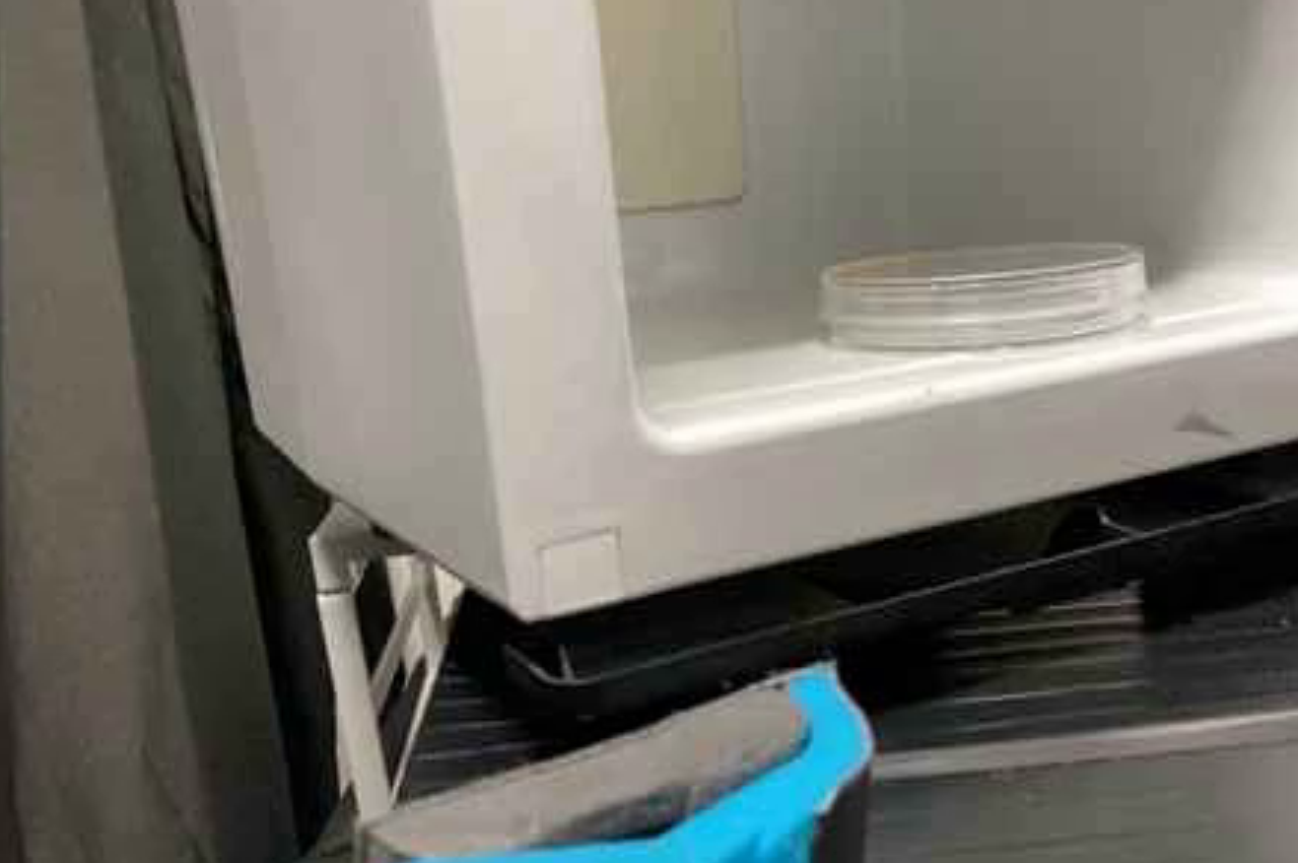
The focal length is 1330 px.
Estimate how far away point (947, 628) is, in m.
0.339
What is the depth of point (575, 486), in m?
0.264
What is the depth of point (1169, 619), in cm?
33.4
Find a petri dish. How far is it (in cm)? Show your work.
Position in the image: (983, 294)
Edges: (819, 306), (1144, 290)
Apparent size = √((1144 − 819)² + (306 − 290)²) = 325 px
Physical size ≈ 8.8 cm
Depth = focal length × physical size / apparent size = 1330 × 8.8 / 325 = 36.0 cm
